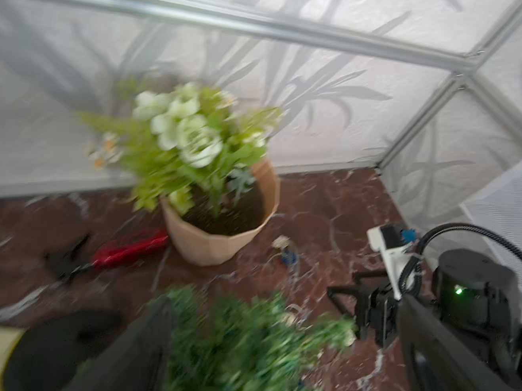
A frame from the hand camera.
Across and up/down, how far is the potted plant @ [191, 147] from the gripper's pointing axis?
left: 11.3 cm / down: 4.9 cm
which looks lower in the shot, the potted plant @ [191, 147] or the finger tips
the finger tips
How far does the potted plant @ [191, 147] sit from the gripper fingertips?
26.7 cm
